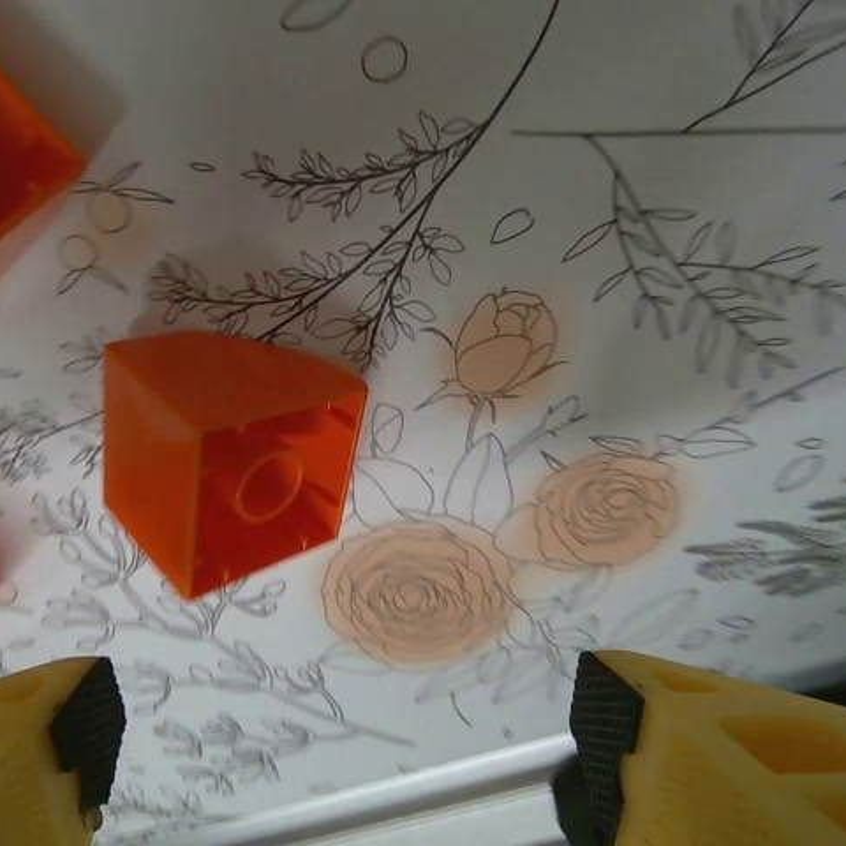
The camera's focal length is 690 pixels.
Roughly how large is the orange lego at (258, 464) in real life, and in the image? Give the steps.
Actual size ~ 4.1 cm
Edges: (104, 464), (351, 464)
Size in the image = 351 - 104 = 247 px
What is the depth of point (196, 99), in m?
0.100
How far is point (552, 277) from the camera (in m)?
0.109
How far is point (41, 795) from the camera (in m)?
0.069
